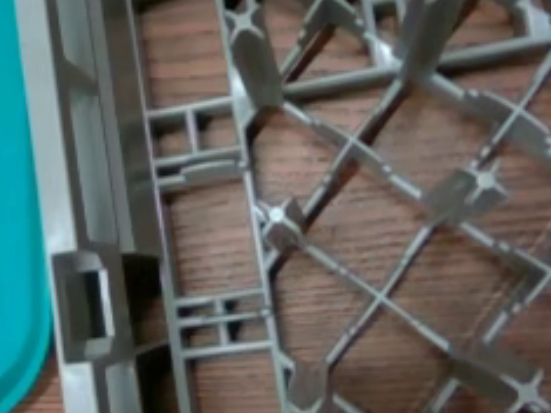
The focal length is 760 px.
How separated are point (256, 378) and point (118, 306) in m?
0.085

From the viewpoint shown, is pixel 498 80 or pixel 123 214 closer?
pixel 123 214

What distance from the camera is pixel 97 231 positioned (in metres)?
0.216

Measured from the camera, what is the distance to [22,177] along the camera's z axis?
0.991 ft

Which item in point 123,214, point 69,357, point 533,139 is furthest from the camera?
point 533,139

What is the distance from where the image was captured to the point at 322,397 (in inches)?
10.60

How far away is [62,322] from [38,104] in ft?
0.196

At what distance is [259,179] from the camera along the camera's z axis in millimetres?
296

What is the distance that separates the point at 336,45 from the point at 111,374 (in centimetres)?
15.6

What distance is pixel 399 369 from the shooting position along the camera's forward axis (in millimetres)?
286

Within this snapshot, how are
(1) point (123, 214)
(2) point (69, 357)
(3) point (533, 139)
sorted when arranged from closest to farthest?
(2) point (69, 357), (1) point (123, 214), (3) point (533, 139)

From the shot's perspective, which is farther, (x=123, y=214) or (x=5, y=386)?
(x=5, y=386)

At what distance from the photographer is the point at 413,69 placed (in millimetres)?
276

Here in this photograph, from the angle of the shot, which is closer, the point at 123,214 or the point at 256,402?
the point at 123,214

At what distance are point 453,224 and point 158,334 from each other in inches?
4.52

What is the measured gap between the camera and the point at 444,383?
0.912 ft

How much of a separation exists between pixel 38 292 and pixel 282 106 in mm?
121

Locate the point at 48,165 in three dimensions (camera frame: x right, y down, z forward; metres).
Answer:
(-0.062, -0.011, 0.200)

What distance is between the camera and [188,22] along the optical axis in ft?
1.003

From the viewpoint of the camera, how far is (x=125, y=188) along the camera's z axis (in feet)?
0.802

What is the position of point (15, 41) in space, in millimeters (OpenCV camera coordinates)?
(-110, -70, 308)

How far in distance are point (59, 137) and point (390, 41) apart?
0.468 feet

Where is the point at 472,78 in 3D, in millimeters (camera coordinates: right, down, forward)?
(70, -47, 295)
